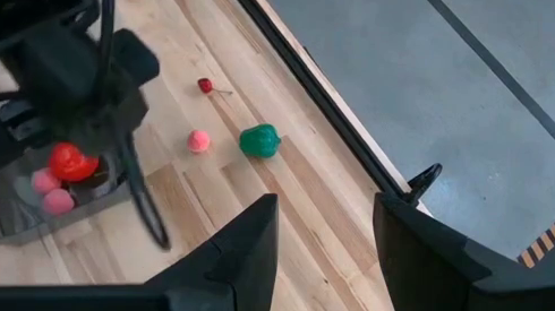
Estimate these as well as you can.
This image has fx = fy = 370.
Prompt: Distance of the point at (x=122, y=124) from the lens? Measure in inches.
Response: Approximately 11.2 in.

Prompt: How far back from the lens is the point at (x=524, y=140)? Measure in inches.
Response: Roughly 64.2 in from the viewpoint.

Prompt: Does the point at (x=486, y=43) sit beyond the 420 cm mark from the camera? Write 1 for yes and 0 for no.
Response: 0

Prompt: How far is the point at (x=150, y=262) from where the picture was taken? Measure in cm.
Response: It's 48.0 cm away.

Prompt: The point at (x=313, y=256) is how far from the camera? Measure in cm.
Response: The point at (x=313, y=256) sits about 50.3 cm away.

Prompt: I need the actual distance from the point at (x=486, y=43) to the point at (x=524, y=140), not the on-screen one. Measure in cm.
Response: Looks like 55.5 cm.

